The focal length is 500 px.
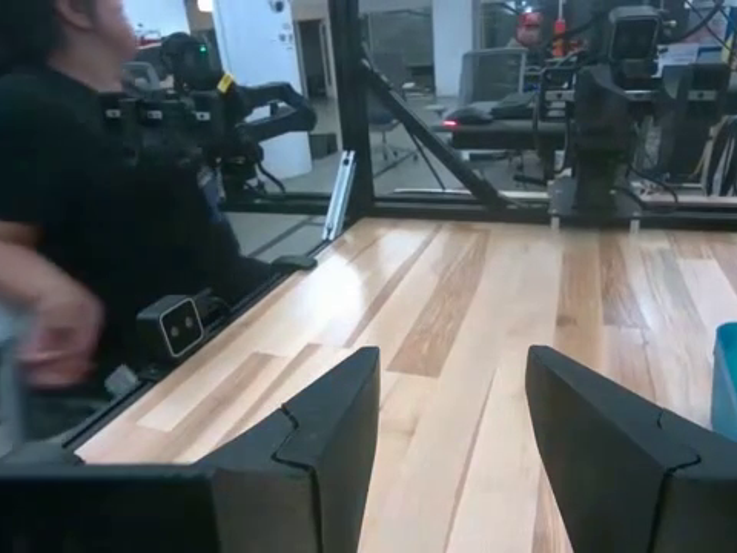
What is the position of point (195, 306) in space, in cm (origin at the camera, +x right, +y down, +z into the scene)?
(-15.9, 2.8, 48.0)

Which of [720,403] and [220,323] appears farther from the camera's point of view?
[220,323]

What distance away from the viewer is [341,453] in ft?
0.234

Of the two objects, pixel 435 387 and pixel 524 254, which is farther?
pixel 524 254

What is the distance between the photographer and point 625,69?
50.4 centimetres

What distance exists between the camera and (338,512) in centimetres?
7.1

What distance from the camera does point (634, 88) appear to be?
0.506m

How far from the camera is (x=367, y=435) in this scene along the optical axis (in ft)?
0.295

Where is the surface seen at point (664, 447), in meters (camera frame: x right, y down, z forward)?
(0.038, 0.022, 0.060)

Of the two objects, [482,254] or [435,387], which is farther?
[482,254]

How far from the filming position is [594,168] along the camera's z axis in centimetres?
66.7

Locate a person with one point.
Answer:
[69,231]

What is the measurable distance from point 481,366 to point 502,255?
248 mm

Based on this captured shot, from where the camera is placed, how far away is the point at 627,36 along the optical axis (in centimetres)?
49.8

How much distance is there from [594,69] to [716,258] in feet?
0.889

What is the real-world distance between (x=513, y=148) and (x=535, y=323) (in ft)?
2.681

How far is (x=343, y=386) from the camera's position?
0.084 m

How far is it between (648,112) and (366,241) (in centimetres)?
38.3
